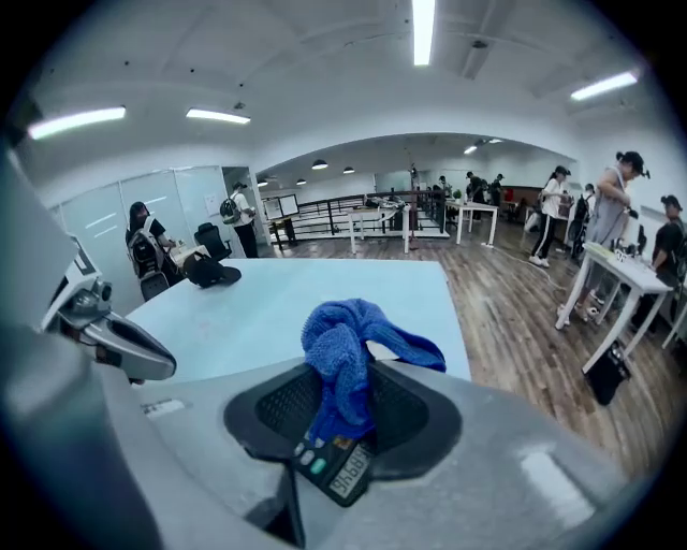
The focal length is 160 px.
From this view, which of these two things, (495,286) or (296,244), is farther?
(296,244)

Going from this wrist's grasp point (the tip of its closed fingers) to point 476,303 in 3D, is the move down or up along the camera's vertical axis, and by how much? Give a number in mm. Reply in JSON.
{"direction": "down", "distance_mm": 210}

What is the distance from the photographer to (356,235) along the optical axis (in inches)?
150.74

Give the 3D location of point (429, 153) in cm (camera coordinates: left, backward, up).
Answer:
(-260.2, -397.7, 382.7)

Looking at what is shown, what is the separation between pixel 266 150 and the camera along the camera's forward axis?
3.250 m

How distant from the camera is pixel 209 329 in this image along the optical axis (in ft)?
1.053

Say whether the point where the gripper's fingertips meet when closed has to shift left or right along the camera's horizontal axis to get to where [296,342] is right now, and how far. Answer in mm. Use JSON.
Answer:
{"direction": "left", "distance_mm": 82}

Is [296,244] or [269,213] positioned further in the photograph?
[296,244]

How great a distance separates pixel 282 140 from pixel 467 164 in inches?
212.51

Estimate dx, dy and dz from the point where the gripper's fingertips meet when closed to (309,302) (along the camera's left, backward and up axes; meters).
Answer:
(0.081, -0.279, -0.010)

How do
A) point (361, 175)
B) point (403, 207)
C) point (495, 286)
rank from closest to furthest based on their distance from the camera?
point (495, 286)
point (403, 207)
point (361, 175)

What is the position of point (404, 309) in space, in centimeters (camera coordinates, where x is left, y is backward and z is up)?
(-12.0, -32.1, -6.9)

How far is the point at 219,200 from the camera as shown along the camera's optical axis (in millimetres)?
2902

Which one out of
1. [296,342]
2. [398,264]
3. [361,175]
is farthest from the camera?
[361,175]

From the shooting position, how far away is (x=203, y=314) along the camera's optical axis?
1.248 feet

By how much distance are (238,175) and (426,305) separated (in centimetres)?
519.8

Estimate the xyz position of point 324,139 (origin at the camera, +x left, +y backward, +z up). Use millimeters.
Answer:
(458, -2873, 2969)

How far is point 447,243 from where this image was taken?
281.1 centimetres

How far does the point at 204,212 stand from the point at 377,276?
3991 millimetres

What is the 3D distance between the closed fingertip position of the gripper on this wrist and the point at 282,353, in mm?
196

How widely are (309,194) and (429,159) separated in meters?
4.221

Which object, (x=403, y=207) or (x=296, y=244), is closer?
(x=403, y=207)

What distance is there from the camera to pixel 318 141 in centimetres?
292.1

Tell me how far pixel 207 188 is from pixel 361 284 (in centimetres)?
415.8

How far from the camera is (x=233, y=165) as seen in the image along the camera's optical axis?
3.007m

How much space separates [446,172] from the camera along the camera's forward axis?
4.171 m

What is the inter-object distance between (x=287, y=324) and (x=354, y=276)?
0.780 ft
